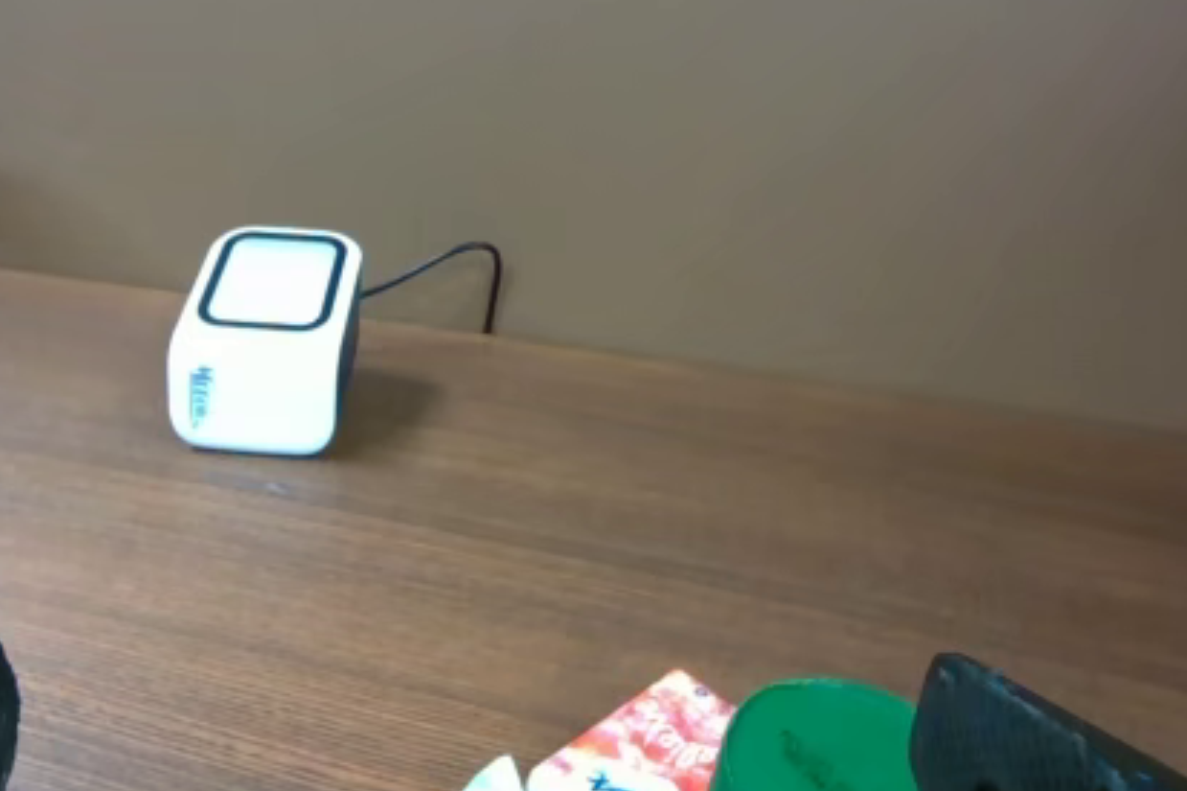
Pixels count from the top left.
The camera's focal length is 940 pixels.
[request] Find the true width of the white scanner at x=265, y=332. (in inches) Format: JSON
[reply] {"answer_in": 3.7}
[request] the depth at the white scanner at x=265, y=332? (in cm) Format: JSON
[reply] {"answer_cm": 47.9}
